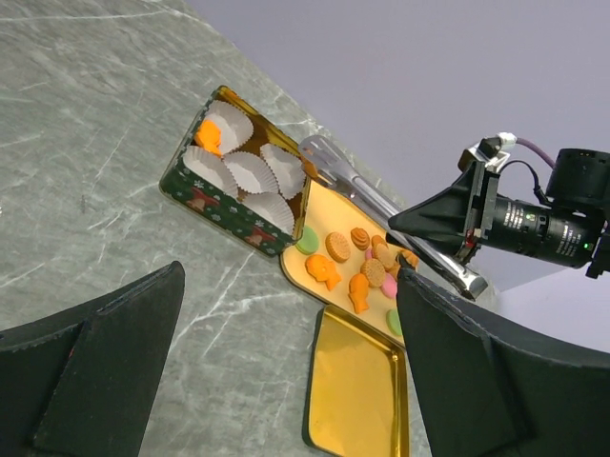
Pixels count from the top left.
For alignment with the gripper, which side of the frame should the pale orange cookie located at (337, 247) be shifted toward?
left

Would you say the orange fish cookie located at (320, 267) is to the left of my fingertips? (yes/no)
no

